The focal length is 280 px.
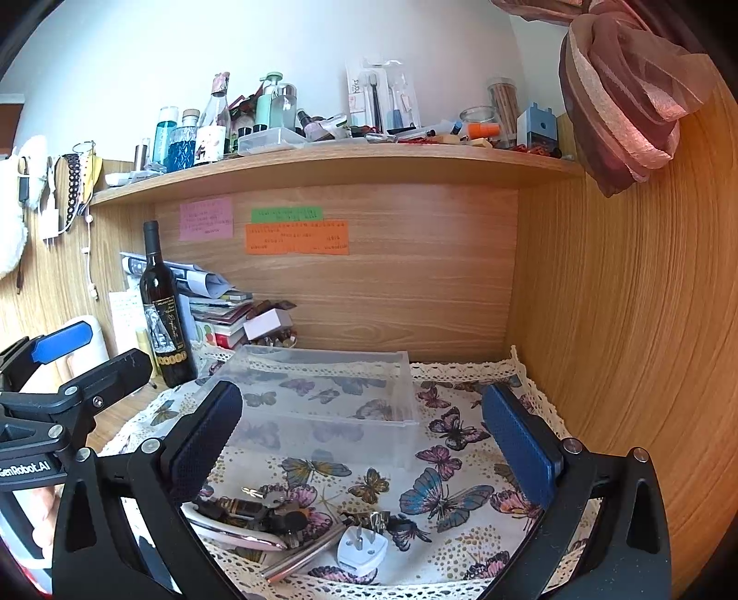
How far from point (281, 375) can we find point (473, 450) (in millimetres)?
332

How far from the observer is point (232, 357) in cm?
37.8

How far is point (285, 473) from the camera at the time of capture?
0.268m

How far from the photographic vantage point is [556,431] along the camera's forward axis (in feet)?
0.938

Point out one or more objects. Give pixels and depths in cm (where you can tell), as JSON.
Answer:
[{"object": "empty clear plastic box", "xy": [323, 393]}, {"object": "metal tube", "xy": [300, 561]}, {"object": "white plug adapter", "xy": [362, 549], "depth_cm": 16.4}]

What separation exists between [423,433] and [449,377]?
0.149 meters

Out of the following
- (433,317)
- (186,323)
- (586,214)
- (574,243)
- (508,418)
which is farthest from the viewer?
(433,317)

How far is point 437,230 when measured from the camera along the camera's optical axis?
0.481m

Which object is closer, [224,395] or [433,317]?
[224,395]

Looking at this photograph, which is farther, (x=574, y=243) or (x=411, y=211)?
(x=411, y=211)

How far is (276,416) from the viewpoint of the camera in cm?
26.9

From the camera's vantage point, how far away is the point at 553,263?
33.4cm

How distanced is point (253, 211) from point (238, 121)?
18.4 cm

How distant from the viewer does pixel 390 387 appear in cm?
44.8

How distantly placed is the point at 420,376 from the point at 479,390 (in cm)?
10.4

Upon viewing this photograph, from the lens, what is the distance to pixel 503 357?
515 mm

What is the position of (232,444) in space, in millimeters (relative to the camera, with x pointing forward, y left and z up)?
(295, 160, -169)

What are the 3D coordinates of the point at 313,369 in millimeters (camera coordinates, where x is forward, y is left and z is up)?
(483, 85, -110)
